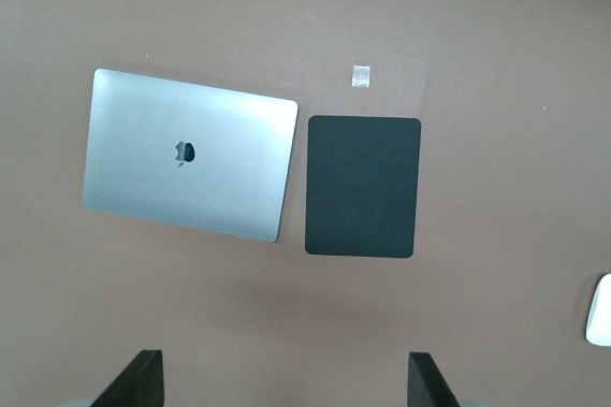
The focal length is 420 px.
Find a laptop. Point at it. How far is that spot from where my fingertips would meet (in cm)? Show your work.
Where the fingertips would meet: pixel (286, 361), depth ≈ 16.4 cm
Laptop: pixel (193, 156), depth ≈ 61.5 cm
Forward = object depth - fingertip depth = 61.5 - 16.4 = 45.1 cm
Right of the fingertips ≈ -16.5 cm
Down from the fingertips ≈ -13.3 cm
Distance = sqrt(forward^2 + right^2 + down^2) = sqrt(45.1^2 + (-16.5)^2 + (-13.3)^2) = 49.8 cm
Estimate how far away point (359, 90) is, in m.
0.597
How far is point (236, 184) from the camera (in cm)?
61.7
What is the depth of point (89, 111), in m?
0.623
